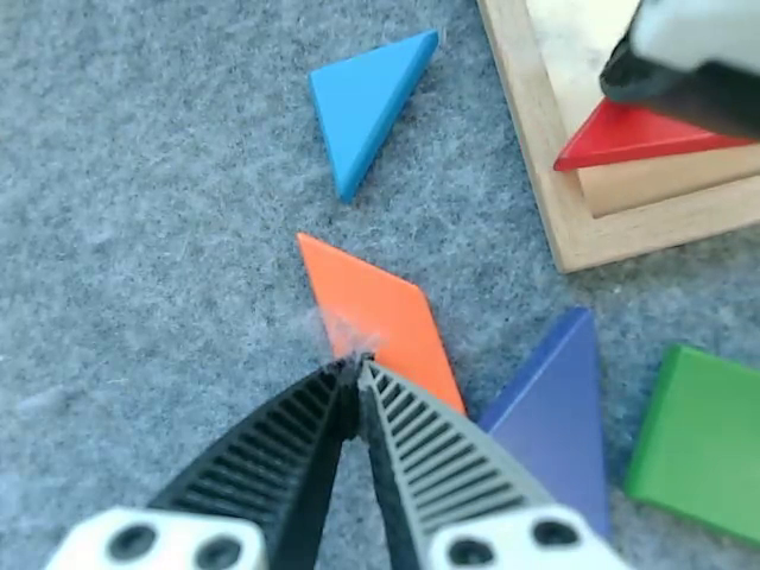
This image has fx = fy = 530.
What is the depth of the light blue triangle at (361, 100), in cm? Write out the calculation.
Physical span: about 2.5 cm
Endpoints: (311, 72), (395, 119)
Span in the image = sqrt((395 - 311)^2 + (119 - 72)^2) = 96 px
Distance = focal length * physical span / span in the image = 530 * 2.5 / 96 = 13.8 cm
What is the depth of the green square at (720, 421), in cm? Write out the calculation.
Physical span: about 3.4 cm
Endpoints: (690, 517), (738, 364)
Span in the image = sqrt((738 - 690)^2 + (517 - 364)^2) = 160 px
Distance = focal length * physical span / span in the image = 530 * 3.4 / 160 = 11.3 cm
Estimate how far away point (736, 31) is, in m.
0.07
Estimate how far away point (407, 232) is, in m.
0.14
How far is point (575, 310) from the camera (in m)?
0.13
